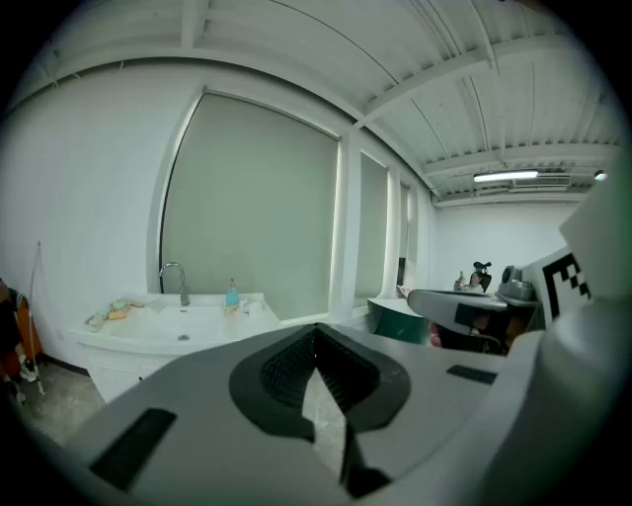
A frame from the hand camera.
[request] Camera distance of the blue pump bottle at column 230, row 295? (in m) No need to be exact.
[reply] Its depth is about 0.83 metres.
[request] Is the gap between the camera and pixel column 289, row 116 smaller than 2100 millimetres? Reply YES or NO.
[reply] YES
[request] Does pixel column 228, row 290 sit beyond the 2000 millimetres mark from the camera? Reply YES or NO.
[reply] NO
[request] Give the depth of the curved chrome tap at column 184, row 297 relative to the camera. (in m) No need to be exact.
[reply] About 0.65 metres.
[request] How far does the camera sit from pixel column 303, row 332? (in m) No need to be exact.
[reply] Roughly 0.10 metres from the viewpoint.
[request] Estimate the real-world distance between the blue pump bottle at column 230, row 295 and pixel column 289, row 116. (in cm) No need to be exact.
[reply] It's about 171 centimetres.
